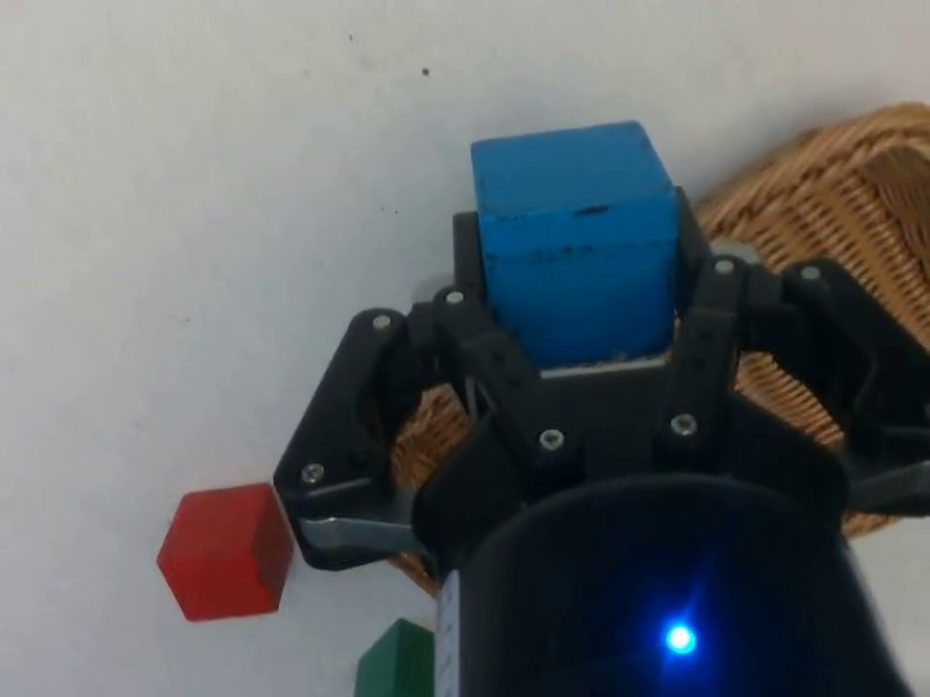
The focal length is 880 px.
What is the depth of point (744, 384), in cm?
42.6
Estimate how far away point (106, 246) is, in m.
0.40
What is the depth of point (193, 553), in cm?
44.2
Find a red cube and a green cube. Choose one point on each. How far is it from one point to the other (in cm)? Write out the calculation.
Red cube: at (225, 552), depth ≈ 44.0 cm
Green cube: at (400, 665), depth ≈ 51.7 cm
Offset in the image plane ≈ 11.5 cm
Depth offset = 51.7 - 44.0 = 7.7 cm
Straight-line distance = √(offset in the image plane² + depth offset²) = √(11.5² + 7.7²) = 13.8 cm
